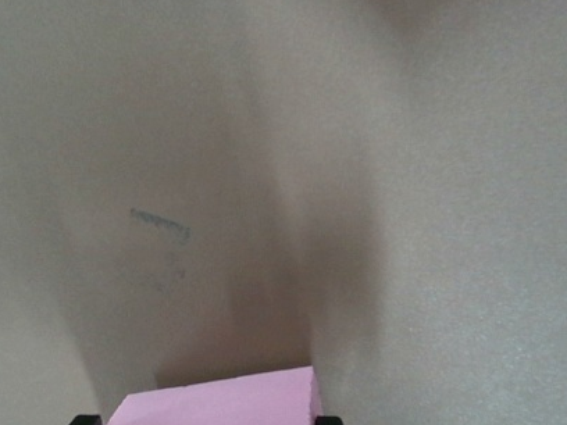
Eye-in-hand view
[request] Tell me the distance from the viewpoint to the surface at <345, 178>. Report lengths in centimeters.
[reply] 15.9 cm
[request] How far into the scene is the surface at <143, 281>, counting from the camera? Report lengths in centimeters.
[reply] 16.9 cm
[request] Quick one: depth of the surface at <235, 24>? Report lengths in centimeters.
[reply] 15.4 cm
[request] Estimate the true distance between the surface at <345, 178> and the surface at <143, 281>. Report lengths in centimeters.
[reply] 7.1 cm
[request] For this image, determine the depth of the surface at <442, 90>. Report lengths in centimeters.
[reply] 15.3 cm
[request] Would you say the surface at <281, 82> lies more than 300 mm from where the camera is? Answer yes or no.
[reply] no
